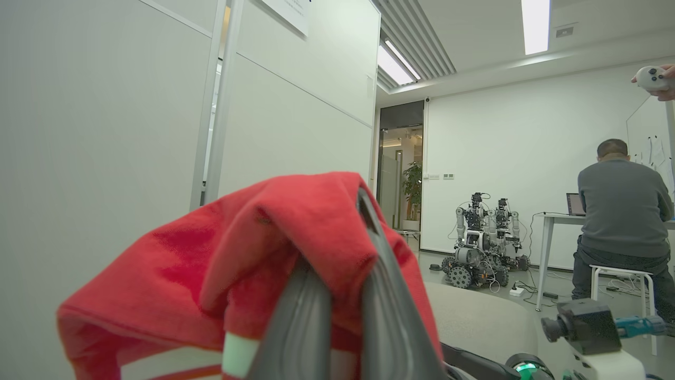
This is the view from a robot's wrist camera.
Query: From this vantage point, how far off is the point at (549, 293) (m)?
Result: 2.32m
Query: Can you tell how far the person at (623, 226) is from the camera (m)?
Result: 1.51m
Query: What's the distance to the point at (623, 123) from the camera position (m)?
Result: 2.81m
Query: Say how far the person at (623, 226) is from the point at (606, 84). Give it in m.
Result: 2.51m
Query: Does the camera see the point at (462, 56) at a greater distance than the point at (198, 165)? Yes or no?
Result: yes
